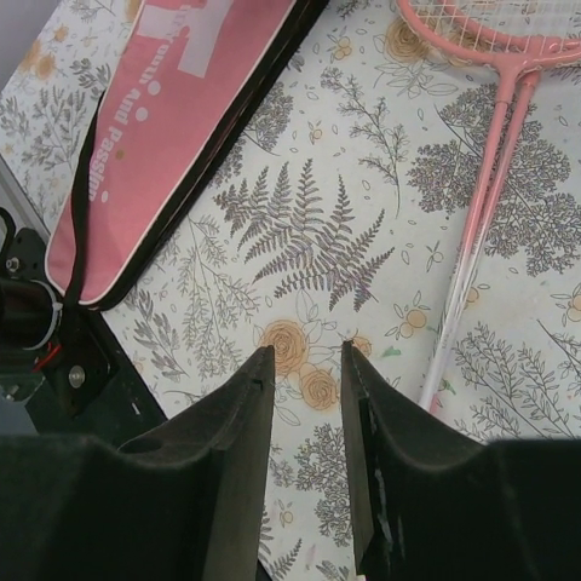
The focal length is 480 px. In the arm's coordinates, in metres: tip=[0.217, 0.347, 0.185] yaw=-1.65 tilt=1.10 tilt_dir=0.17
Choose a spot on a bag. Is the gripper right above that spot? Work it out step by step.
Bag: at (202, 61)
Spot straight below the gripper: (424, 368)
Error right in the picture ≈ -0.164 m
Error up in the picture ≈ 0.247 m
Picture right, in the arm's axes = (cos(yaw), sin(yaw)) = (cos(-1.65), sin(-1.65)) = (-0.079, -0.997)
Picture up, in the arm's axes = (-sin(yaw), cos(yaw)) = (0.997, -0.079)
Move = error right × picture right + error up × picture up = -0.164 × (-0.079, -0.997) + 0.247 × (0.997, -0.079) = (0.259, 0.144) m
Target = tip + move = (0.217, 0.347) + (0.259, 0.144) = (0.476, 0.491) m
Length of the move = √(0.259² + 0.144²) = 0.296 m
Lined up (within 0.02 m)? 0.296 ≥ 0.02, so no
